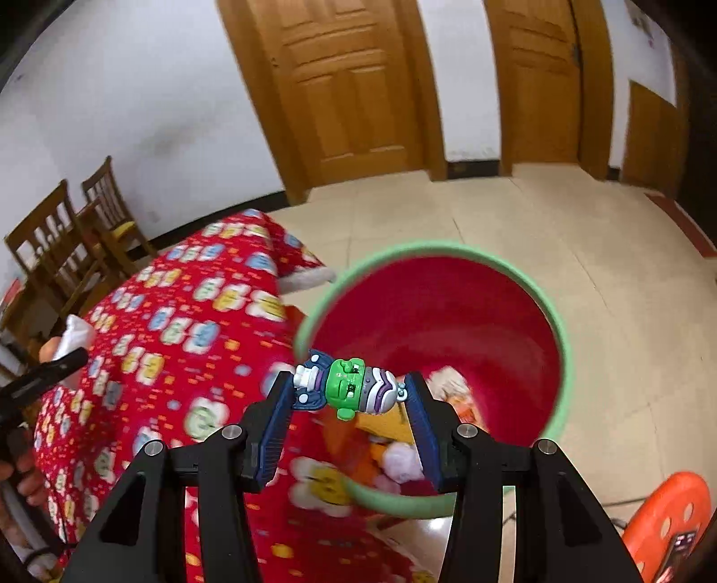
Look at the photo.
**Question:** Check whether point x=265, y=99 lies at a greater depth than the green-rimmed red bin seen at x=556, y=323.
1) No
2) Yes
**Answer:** 2)

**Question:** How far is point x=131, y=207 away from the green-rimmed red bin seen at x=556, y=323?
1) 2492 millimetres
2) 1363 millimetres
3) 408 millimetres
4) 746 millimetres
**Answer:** 1)

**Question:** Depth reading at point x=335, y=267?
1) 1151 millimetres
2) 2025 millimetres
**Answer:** 1)

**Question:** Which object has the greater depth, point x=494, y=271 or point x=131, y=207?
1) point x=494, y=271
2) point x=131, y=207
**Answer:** 2)

